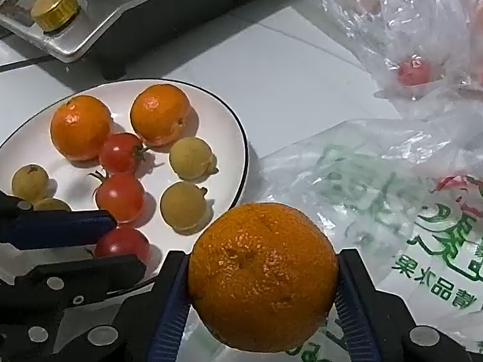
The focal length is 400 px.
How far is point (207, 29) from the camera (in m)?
0.41
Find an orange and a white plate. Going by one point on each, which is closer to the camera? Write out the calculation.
Orange: pixel (262, 267), depth ≈ 9.9 cm
White plate: pixel (218, 126), depth ≈ 25.0 cm
Depths: 9.9 < 25.0
Answer: orange
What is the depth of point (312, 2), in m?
0.45
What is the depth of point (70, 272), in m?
0.14
